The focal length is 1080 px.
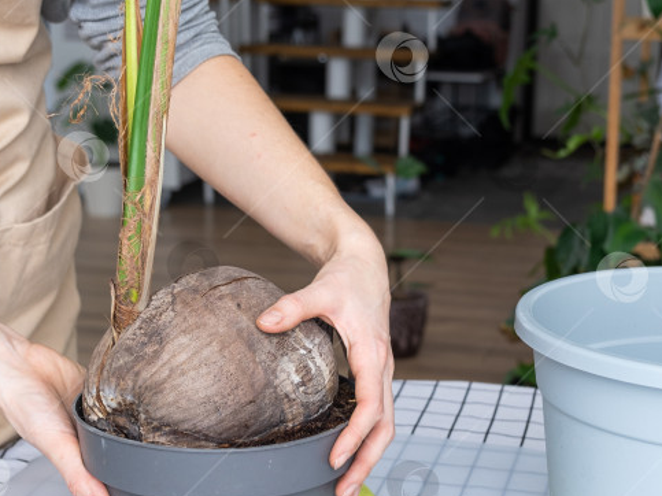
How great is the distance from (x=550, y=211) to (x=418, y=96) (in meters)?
1.29

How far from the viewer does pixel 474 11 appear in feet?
23.1

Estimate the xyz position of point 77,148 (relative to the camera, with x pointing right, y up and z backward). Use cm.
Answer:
(-24, 10, -106)

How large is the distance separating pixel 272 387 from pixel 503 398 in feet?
1.58

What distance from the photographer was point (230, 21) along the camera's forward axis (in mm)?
5724

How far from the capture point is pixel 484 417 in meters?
0.99

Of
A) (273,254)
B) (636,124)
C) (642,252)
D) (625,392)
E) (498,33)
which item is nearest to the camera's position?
(625,392)

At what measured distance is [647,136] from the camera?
2.56 metres

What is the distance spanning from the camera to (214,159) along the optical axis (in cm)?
87

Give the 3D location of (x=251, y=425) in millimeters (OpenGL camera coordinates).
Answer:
(-45, -101, -610)

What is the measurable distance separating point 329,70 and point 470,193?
3.11 ft

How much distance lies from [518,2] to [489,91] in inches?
28.7

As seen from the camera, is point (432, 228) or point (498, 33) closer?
point (432, 228)

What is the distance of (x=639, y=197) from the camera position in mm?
2393

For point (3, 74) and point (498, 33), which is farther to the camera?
point (498, 33)

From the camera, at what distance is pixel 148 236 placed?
2.08ft

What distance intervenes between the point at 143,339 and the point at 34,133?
43cm

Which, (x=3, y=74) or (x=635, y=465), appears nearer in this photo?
(x=635, y=465)

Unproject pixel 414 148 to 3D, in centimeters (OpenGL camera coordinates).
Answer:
(46, 54, -588)

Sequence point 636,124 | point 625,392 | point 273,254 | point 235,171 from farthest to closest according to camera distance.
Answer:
point 273,254 > point 636,124 > point 235,171 > point 625,392

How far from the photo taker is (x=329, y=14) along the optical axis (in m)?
7.16

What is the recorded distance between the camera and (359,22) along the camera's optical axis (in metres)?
5.63

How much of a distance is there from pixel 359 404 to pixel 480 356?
8.07 feet
